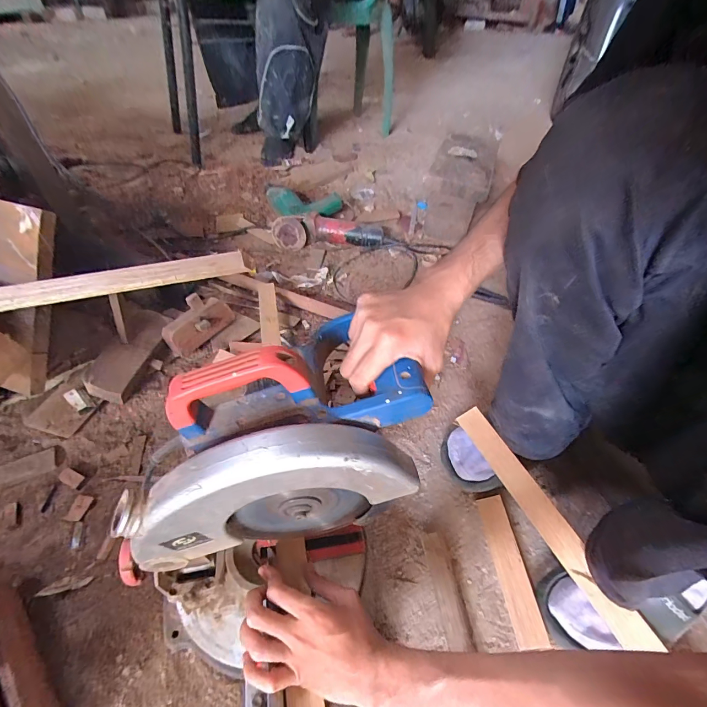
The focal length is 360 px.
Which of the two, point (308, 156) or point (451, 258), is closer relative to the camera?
point (451, 258)

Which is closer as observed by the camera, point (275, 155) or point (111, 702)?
point (111, 702)

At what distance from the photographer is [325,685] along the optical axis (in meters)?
0.322

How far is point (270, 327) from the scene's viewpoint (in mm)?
729

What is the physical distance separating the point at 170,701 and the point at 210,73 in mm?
1821

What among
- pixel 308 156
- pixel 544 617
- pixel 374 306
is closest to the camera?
pixel 374 306

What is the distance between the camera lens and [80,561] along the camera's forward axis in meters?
0.452

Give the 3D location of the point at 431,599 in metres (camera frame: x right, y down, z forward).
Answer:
(0.099, 0.310, 0.436)

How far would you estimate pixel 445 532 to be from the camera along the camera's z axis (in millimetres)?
496

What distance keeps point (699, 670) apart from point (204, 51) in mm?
1771

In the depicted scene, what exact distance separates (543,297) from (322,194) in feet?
3.537

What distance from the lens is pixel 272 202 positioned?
1.065 metres

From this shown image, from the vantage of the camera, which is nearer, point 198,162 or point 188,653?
point 188,653

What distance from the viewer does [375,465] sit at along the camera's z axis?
0.960ft

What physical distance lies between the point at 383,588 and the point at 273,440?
0.304 meters

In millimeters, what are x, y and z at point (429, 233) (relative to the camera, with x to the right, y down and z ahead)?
(218, -333, 1059)

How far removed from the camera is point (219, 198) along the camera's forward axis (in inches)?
46.69

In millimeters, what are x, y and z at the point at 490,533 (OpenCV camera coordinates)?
(190, 251, 486)

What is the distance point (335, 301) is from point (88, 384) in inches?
19.31

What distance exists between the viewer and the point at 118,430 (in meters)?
0.591

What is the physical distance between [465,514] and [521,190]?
1.390 ft

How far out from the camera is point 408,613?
1.396 feet

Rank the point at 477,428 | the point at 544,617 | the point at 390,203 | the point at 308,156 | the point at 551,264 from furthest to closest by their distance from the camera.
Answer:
1. the point at 308,156
2. the point at 390,203
3. the point at 477,428
4. the point at 544,617
5. the point at 551,264
